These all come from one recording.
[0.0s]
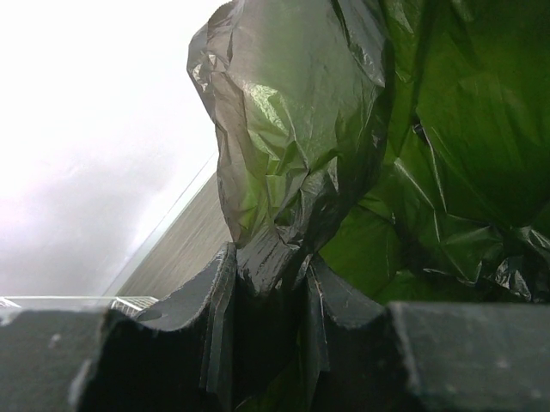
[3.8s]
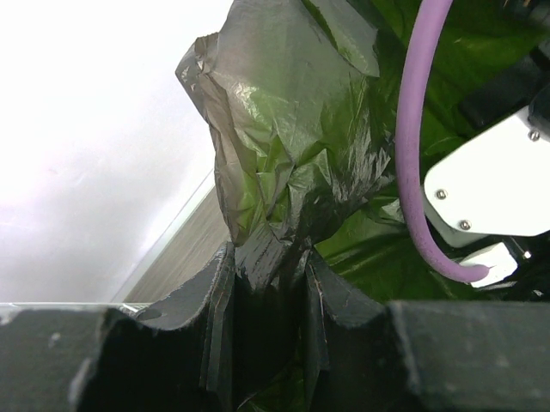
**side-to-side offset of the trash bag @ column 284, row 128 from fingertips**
Right 6 millimetres

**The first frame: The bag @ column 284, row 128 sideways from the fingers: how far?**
Right 6 millimetres

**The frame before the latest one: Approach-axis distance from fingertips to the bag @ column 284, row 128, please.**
5 millimetres

